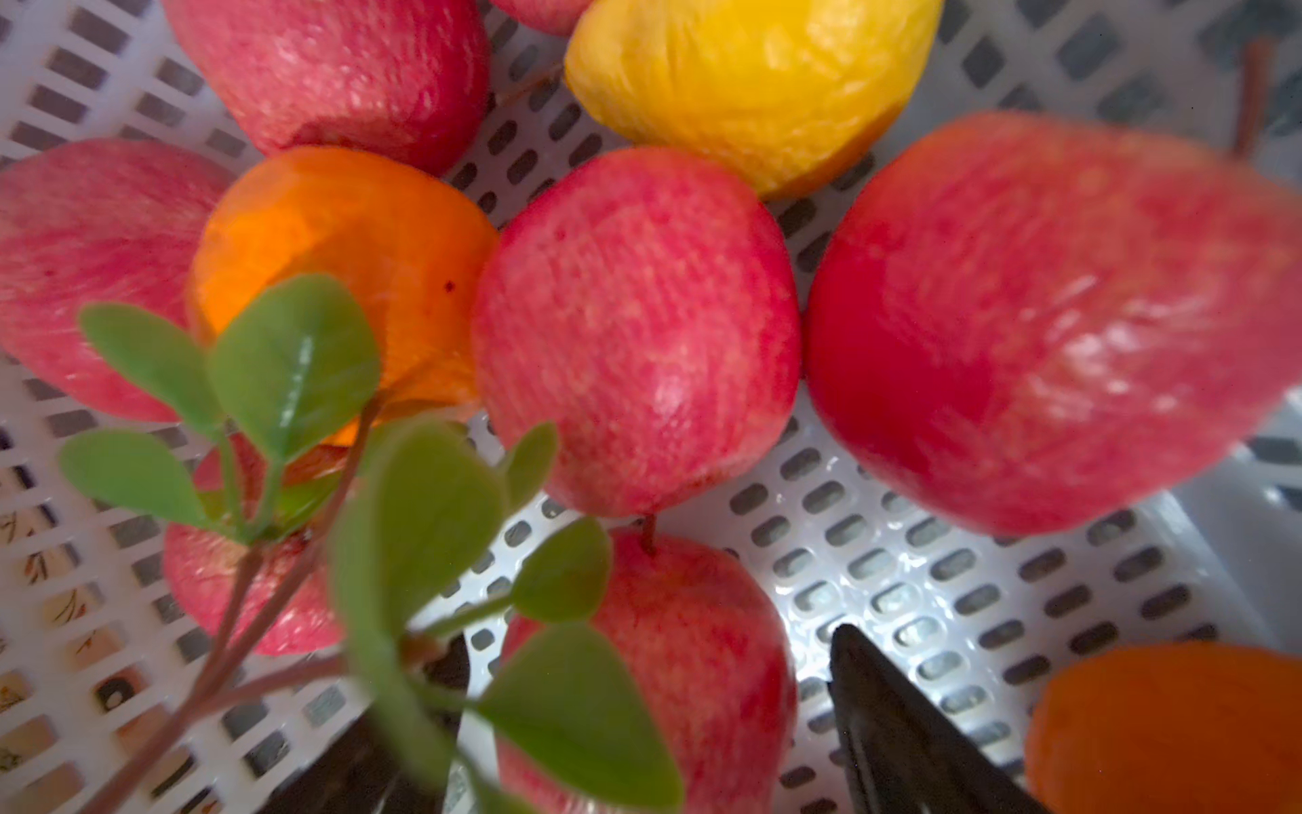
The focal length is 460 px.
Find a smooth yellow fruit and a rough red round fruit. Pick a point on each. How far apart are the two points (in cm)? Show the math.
Smooth yellow fruit: at (775, 86), depth ≈ 6.6 cm
Rough red round fruit: at (635, 320), depth ≈ 6.6 cm
Difference in the image plane ≈ 3.8 cm
Depth difference = 6.6 - 6.6 = 0.0 cm
Total distance = √(difference in the image plane² + depth difference²) = √(3.8² + 0.0²) = 3.8 cm
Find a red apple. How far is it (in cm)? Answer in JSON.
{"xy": [689, 620], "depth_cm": 8.0}
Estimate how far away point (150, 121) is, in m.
0.118
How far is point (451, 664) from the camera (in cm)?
9.0
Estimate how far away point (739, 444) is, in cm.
7.4
